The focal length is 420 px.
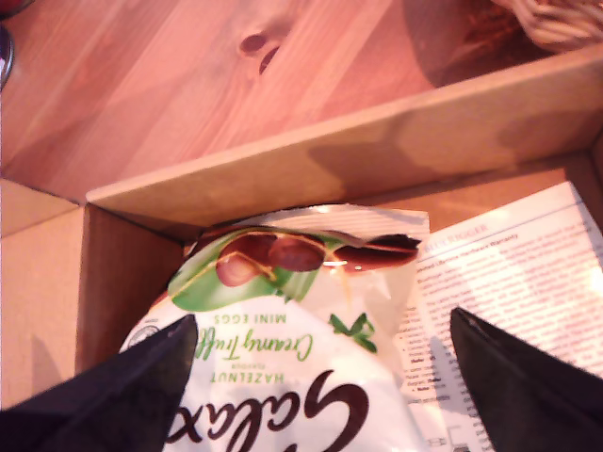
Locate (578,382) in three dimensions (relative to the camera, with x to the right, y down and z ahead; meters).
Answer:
(0.054, 0.030, 0.085)

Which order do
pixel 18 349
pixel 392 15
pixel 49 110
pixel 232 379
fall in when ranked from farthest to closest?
pixel 49 110 → pixel 392 15 → pixel 18 349 → pixel 232 379

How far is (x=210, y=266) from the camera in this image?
0.549ft

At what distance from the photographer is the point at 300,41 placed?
0.243 meters

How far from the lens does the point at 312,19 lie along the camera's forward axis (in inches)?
9.64

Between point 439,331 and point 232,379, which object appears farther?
point 439,331

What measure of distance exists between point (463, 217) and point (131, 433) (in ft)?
0.483

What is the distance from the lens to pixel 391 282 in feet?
0.539

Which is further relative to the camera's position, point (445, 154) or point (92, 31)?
point (92, 31)

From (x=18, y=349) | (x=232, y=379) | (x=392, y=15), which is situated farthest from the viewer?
(x=392, y=15)

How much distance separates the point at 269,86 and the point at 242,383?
16.6cm

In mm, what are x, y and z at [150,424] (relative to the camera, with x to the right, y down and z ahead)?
(-38, 46, 103)

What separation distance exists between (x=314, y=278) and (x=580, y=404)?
3.86 inches

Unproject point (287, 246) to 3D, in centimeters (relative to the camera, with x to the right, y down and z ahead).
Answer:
(-0.8, 0.6, 17.3)

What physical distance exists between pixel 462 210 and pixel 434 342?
5.7 centimetres

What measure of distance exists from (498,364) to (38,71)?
36.4 cm

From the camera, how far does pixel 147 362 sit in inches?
3.99

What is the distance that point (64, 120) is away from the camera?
29.4 cm

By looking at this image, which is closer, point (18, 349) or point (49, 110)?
point (18, 349)

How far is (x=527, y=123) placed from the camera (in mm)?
149

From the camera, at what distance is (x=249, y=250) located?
17.1cm

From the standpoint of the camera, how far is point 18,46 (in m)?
0.340

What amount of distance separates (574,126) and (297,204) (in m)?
0.114
